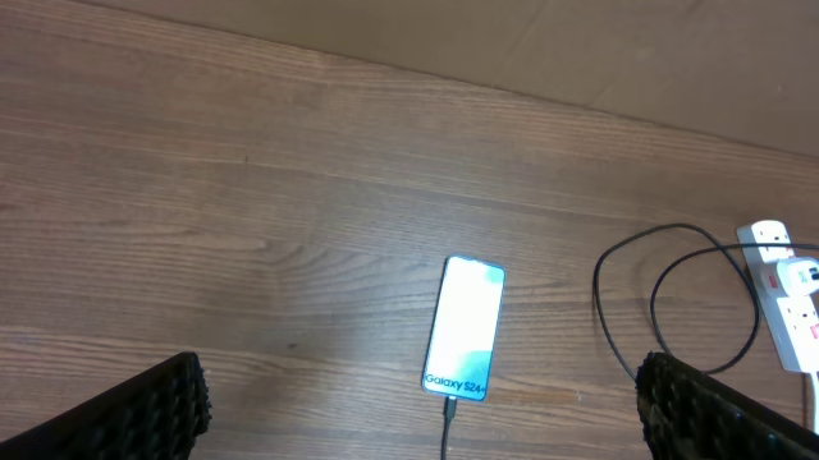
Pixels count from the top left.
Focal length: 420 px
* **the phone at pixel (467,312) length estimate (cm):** 15.7
